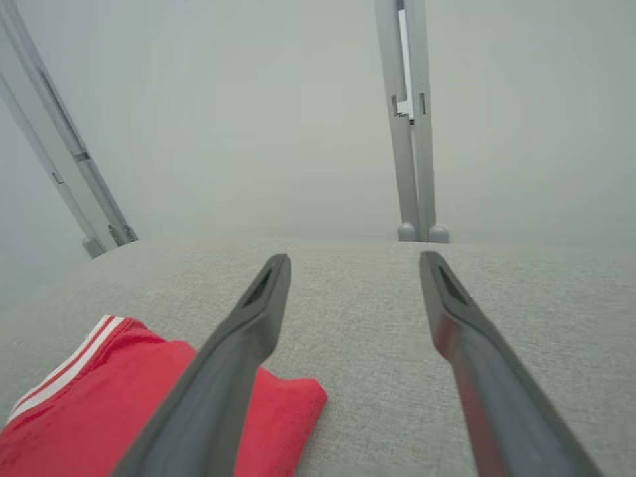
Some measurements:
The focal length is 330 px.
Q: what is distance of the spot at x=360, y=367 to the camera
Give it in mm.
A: Its depth is about 241 mm.
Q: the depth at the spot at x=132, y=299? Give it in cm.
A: Around 41.9 cm.
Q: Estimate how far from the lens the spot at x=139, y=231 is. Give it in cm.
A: Somewhere near 118.6 cm.
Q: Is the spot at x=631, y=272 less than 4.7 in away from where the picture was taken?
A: No
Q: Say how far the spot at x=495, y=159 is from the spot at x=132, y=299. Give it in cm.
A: roughly 59.3 cm
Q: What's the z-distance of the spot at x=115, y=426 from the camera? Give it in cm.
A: That's 21.7 cm.
